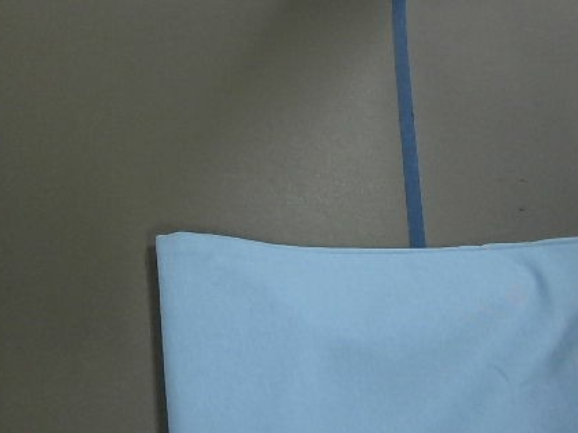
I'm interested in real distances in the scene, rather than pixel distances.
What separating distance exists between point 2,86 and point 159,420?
0.588 feet

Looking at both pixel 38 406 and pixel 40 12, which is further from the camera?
pixel 40 12

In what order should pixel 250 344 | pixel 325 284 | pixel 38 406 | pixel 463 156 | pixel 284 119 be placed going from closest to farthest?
pixel 38 406, pixel 250 344, pixel 325 284, pixel 284 119, pixel 463 156

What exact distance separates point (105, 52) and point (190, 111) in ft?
0.182

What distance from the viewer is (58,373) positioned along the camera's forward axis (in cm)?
26.9

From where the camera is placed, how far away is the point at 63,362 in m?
0.271

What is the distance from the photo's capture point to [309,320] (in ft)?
1.046

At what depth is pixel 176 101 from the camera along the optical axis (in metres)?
0.340

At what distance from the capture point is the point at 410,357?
0.331m

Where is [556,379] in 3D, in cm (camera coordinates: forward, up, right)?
(35.6, -8.8, 14.4)

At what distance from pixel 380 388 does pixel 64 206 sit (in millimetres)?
177

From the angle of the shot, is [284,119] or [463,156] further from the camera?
[463,156]

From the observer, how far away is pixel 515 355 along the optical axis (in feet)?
1.158

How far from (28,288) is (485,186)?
0.266 m

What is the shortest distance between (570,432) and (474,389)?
2.29 inches

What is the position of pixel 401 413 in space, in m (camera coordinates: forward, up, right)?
(0.318, -0.096, 0.054)

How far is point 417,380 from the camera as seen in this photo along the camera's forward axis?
1.074 ft

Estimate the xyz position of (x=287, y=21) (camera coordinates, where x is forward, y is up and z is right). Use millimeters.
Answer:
(387, 120, -1)

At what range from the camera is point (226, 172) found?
0.334m

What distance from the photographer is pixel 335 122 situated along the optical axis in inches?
14.61

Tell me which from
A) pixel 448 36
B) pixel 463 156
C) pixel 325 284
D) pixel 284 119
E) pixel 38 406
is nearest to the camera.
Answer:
pixel 38 406

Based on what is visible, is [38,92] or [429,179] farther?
[429,179]

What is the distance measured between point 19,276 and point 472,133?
27.8 centimetres
